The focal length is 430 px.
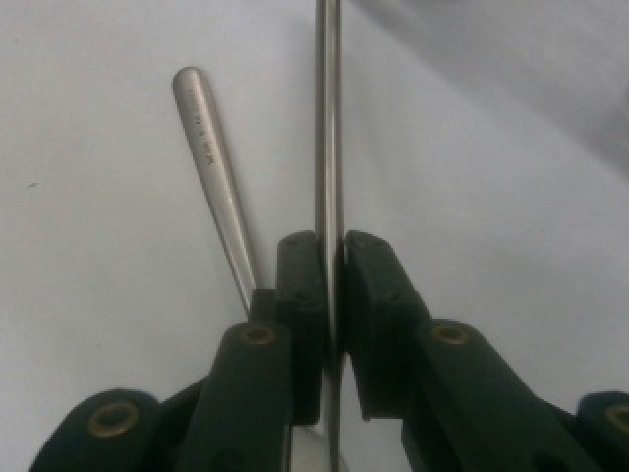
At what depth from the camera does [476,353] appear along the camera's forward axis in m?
0.065

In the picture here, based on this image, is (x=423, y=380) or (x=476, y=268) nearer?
(x=423, y=380)

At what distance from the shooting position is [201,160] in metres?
0.150

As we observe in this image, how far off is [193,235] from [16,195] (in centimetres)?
7.4

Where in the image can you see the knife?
(329,118)

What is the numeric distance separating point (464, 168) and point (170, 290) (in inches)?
4.26

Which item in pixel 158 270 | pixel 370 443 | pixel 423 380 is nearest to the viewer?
pixel 423 380

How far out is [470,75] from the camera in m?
0.144

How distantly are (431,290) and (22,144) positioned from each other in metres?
0.161

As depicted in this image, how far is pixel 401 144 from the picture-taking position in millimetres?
145

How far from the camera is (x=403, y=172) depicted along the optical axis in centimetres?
14.4

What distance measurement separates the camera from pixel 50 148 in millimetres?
157

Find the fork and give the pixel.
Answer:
(211, 156)

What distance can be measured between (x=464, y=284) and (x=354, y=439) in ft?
0.193

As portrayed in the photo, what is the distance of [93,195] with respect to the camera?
0.154 meters

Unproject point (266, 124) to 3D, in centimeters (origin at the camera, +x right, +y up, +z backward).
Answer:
(-1.7, 3.9, -15.0)

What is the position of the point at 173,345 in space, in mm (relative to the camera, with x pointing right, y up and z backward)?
(-49, -38, -146)

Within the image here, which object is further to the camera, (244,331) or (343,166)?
(343,166)

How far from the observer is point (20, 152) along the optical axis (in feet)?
0.520
